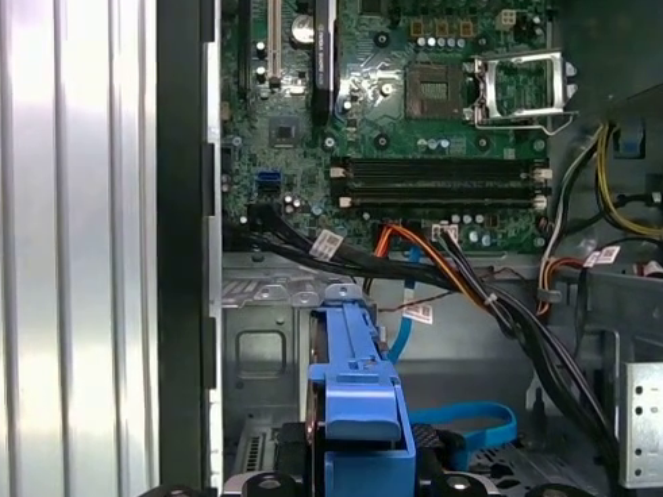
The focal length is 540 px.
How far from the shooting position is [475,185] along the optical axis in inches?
15.52

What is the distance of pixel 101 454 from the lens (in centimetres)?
40.0

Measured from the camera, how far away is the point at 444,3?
396mm

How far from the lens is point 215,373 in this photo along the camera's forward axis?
238mm

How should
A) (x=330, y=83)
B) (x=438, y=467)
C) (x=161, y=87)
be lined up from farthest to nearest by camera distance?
(x=330, y=83)
(x=161, y=87)
(x=438, y=467)

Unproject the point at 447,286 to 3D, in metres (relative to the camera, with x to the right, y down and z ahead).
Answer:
(0.076, 0.025, 0.351)

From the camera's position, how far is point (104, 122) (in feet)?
1.297

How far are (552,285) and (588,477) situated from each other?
0.129 m

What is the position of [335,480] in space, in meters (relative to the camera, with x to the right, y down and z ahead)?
(0.001, 0.053, 0.124)

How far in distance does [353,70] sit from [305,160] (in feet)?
0.244

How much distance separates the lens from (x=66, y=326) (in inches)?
15.59

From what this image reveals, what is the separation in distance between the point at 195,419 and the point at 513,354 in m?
0.280

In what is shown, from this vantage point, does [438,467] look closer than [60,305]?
Yes

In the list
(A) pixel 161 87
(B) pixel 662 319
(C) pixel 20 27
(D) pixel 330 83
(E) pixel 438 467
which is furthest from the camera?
(C) pixel 20 27

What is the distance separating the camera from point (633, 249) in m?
0.399

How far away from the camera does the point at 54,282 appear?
39.5 cm

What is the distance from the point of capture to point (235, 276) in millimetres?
388

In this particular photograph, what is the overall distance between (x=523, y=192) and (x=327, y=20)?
0.189 m

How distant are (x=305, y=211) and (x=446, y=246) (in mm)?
102

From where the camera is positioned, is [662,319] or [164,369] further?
[662,319]

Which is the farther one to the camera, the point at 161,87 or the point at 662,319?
the point at 662,319

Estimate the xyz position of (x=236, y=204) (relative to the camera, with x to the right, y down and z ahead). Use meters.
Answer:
(-0.068, -0.032, 0.382)

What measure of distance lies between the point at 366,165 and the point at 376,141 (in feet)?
0.069
